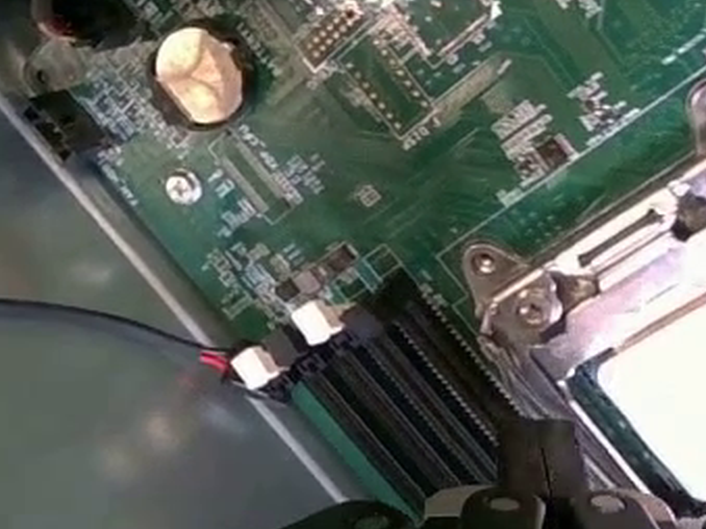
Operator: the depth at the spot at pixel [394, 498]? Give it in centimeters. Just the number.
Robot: 20.3
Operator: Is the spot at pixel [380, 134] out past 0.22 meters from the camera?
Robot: no
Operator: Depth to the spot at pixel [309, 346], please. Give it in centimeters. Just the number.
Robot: 17.5
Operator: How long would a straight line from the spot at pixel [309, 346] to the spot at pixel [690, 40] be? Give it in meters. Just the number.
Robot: 0.097
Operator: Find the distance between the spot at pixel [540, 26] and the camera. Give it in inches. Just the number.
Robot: 5.8
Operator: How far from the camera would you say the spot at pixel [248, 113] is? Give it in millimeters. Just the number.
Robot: 178
